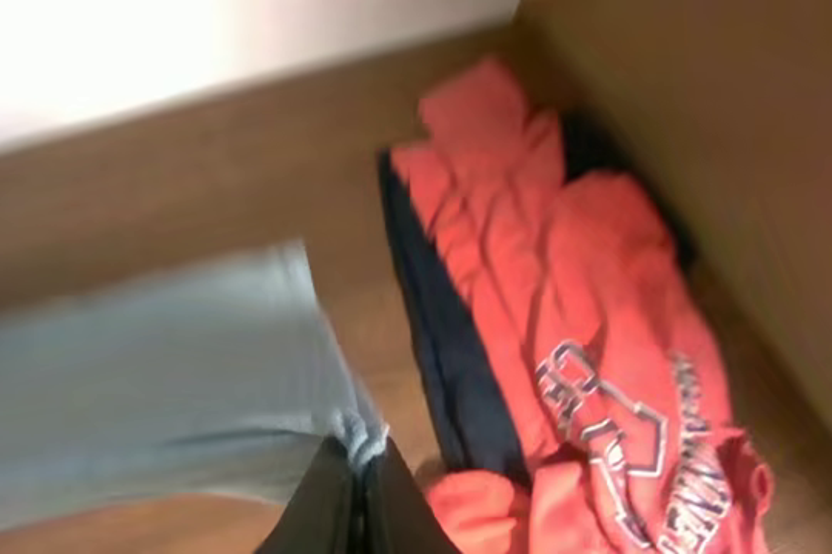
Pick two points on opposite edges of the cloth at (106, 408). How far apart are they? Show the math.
Real size ≈ 20.6 cm
Opposite edges: (80, 297), (128, 499)
Apparent size = √((128 − 80)² + (499 − 297)²) = 208 px
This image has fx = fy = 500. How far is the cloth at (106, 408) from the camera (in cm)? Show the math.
Distance from the camera = focal length × real size ÷ apparent size = 500 × 20.6 ÷ 208 = 49.5 cm
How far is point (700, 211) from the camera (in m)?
0.521
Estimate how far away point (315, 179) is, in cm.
57.7
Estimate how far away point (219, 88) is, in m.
0.625
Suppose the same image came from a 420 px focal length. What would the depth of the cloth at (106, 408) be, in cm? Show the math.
Distance from the camera = focal length × real size ÷ apparent size = 420 × 20.6 ÷ 208 = 41.6 cm
